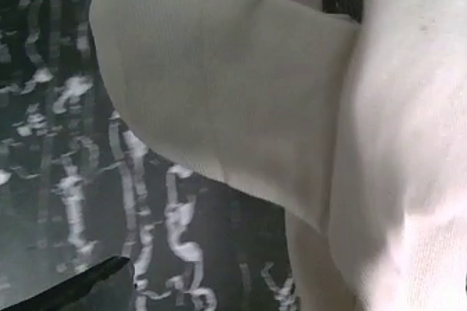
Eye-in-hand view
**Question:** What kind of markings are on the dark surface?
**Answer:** Pale, wavy, broken streaks

**Question:** What's the horizontal offset of the point near column 464, row 115 from the tool tip in this view? Measure in cm.
**Answer:** Right by 4.6 centimeters.

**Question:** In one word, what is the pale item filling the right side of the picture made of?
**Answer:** Fabric

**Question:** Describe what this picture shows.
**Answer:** A close-up of pale, cream-coloured fabric in front of a dark surface with whitish squiggly markings, with a thin black object at the lower left.

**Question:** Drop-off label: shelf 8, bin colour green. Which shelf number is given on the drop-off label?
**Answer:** Shelf 8

